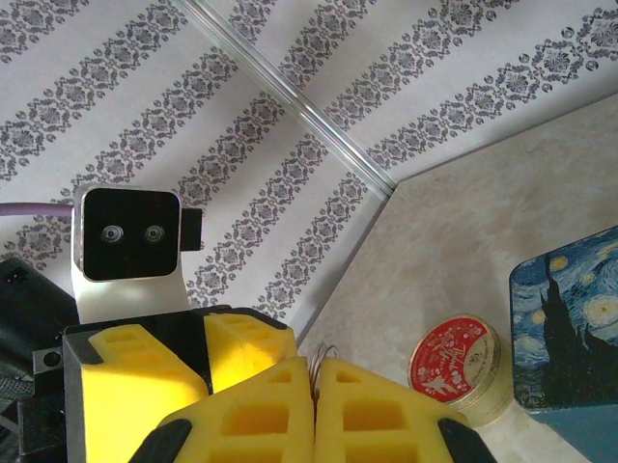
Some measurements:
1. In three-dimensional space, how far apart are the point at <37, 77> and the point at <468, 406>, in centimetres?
82.7 cm
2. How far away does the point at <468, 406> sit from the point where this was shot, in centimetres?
31.9 cm
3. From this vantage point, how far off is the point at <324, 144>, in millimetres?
887 mm
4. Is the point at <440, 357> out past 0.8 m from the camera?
no
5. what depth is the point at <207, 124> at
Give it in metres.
0.781 m
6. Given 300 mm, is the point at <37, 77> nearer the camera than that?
no
